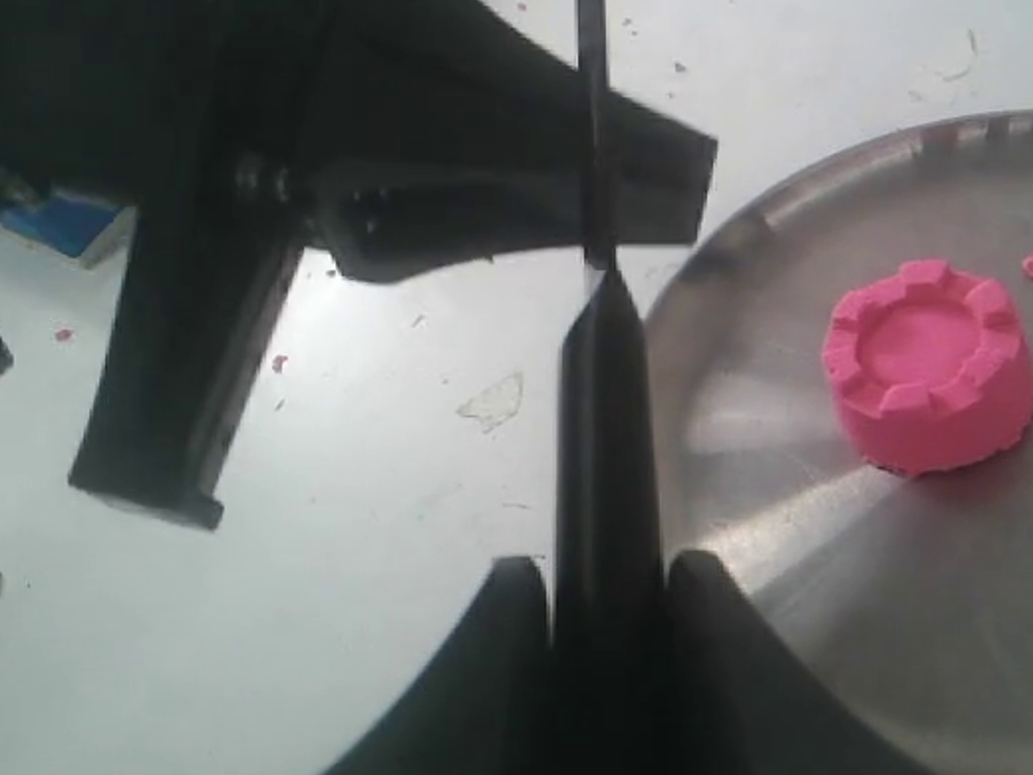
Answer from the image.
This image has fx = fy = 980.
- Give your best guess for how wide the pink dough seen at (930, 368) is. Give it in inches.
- Approximately 2.5 inches
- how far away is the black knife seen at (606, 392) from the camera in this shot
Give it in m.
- Approximately 0.119 meters
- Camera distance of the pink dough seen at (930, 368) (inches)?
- Approximately 12.9 inches
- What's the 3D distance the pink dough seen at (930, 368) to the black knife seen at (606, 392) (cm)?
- Approximately 23.6 centimeters
